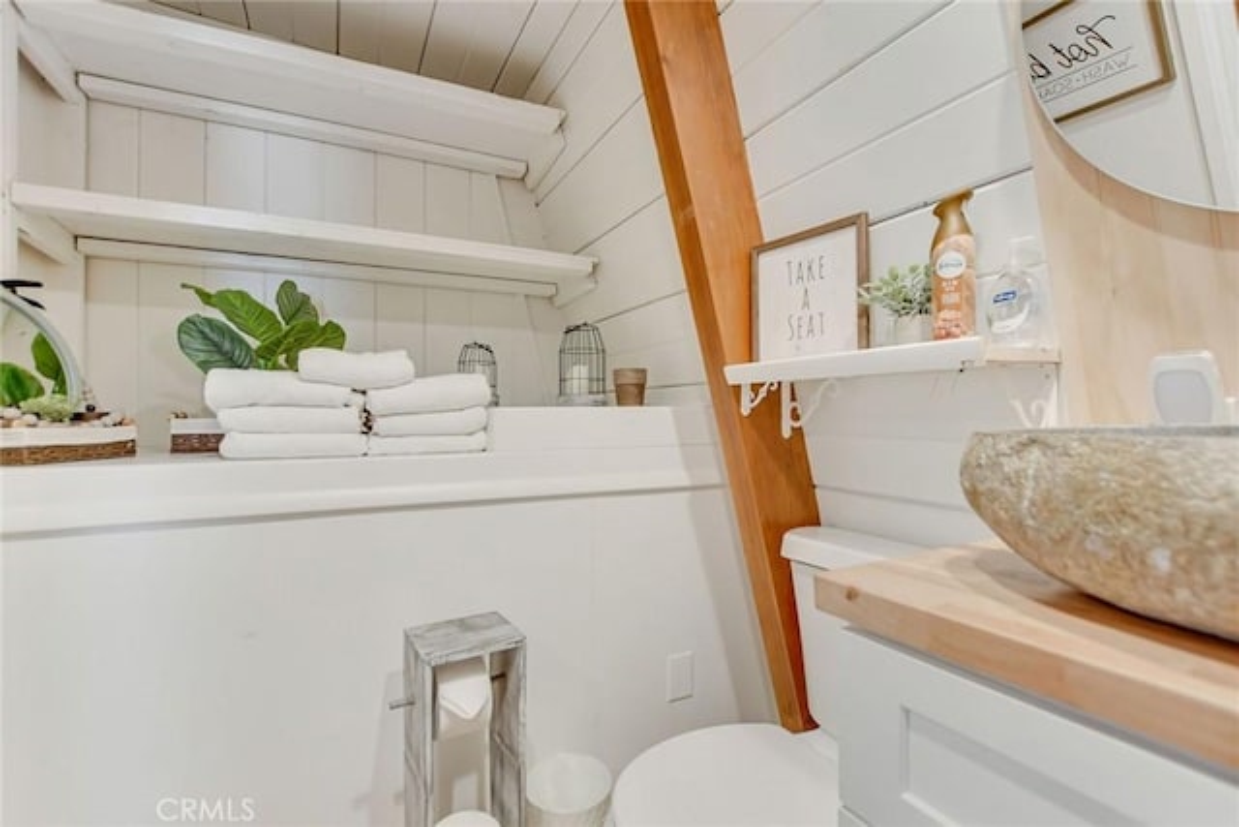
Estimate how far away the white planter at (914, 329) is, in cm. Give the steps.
Edges: (892, 328), (932, 328)
Real size ≈ 5.9 cm
Size in pixels = 932 - 892 = 40 px
Focal length ≈ 580 px
Distance from the camera = focal length * real size / size in pixels = 580 * 5.9 / 40 = 85.5 cm
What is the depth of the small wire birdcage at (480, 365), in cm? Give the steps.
Edges: (488, 343), (490, 405)
Real size ≈ 18.7 cm
Size in pixels = sqrt((490 - 488)^2 + (405 - 343)^2) = 62 px
Distance from the camera = focal length * real size / size in pixels = 580 * 18.7 / 62 = 174.9 cm
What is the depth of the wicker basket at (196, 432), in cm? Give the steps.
Edges: (169, 434), (223, 434)
Real size ≈ 11.2 cm
Size in pixels = 223 - 169 = 54 px
Distance from the camera = focal length * real size / size in pixels = 580 * 11.2 / 54 = 120.3 cm
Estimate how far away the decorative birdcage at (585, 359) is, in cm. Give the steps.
Edges: (583, 322), (582, 405)
Real size ≈ 25.8 cm
Size in pixels = sqrt((583 - 582)^2 + (405 - 322)^2) = 83 px
Distance from the camera = focal length * real size / size in pixels = 580 * 25.8 / 83 = 180.3 cm
